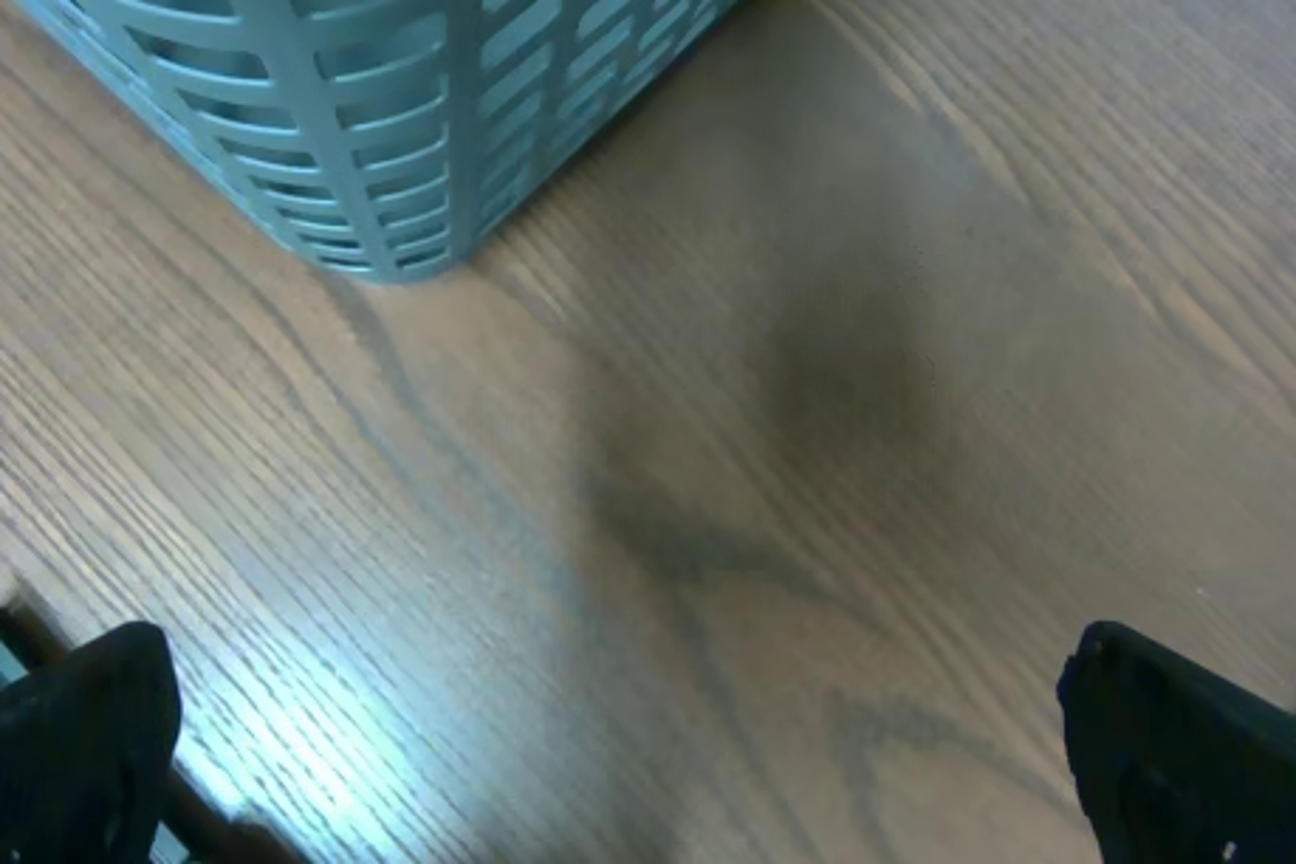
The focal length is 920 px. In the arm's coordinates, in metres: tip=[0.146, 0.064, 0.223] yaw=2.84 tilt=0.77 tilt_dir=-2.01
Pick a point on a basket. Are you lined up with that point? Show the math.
Basket: pixel (371, 18)
Going straight down, the gripper lands at: (519, 656)
Gap right in the image: about -0.037 m
Gap up in the image: about 0.107 m
Image right, in the arm's axes = (cos(yaw), sin(yaw)) = (cos(2.84), sin(2.84)) = (-0.955, 0.297)
Image up, in the arm's axes = (-sin(yaw), cos(yaw)) = (-0.297, -0.955)
Move = gap right * image right + gap up * image up = -0.037 * (-0.955, 0.297) + 0.107 * (-0.297, -0.955) = (0.004, -0.113) m
Goal = tip + move = (0.146, 0.064) + (0.004, -0.113) = (0.150, -0.049) m
Distance to move = sqrt(0.004^2 + (-0.113)^2) = 0.113 m
Lined up (within 0.02 m)? 0.113 >= 0.02, so no
